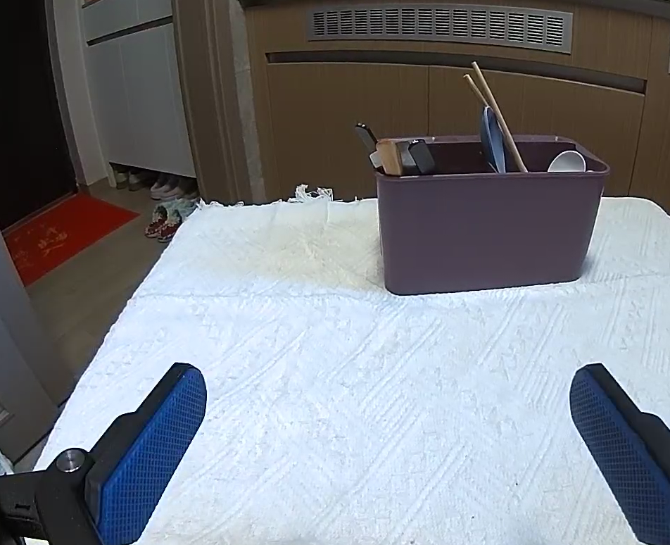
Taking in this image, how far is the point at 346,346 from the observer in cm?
31.1

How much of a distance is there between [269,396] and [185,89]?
3.384 feet

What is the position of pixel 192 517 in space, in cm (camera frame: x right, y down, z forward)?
(-8.2, 13.6, 20.5)

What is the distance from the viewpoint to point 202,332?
335 millimetres

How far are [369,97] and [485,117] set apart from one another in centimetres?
66.2

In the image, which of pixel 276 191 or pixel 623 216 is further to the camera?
pixel 276 191

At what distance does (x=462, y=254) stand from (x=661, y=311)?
0.612 feet

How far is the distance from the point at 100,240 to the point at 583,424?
6.069 ft

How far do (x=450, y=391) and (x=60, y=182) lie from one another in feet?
7.85

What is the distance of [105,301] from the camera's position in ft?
4.16

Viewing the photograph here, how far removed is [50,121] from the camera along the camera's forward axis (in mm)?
1808

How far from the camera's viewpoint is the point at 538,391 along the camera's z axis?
9.99 inches

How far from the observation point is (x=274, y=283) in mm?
383

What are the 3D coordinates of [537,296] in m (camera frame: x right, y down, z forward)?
(0.166, 0.022, 0.332)

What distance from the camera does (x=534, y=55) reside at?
68.0 centimetres

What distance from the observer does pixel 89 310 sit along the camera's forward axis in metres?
1.23

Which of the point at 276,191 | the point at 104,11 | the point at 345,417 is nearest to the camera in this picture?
the point at 345,417

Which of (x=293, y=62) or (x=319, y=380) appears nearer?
(x=319, y=380)

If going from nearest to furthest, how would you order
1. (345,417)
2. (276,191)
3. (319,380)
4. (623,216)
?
(345,417) → (319,380) → (623,216) → (276,191)

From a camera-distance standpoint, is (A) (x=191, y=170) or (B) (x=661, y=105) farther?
(A) (x=191, y=170)

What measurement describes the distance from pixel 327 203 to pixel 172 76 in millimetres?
1320

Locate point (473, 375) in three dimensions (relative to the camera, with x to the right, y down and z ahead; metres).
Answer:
(0.091, 0.070, 0.275)

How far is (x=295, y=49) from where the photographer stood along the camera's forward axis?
0.96 m
